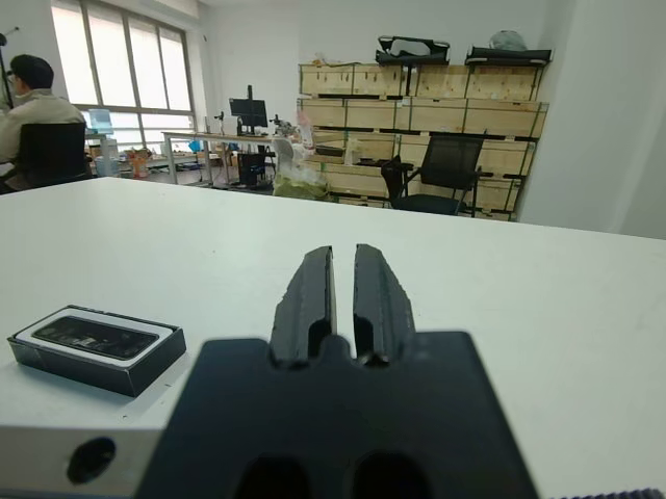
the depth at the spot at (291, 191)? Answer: From the viewpoint of this photo, the spot at (291, 191) is 2.55 m away.
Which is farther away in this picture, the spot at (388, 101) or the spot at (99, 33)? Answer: In terms of distance to the camera, between the spot at (388, 101) and the spot at (99, 33) the larger belongs to the spot at (99, 33).
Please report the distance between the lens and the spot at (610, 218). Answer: In this image, the depth of the spot at (610, 218) is roughly 2.08 m.
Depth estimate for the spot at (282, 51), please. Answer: The camera sees the spot at (282, 51) at a depth of 3.66 m.
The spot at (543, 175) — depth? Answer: The spot at (543, 175) appears at a camera distance of 2.18 m.
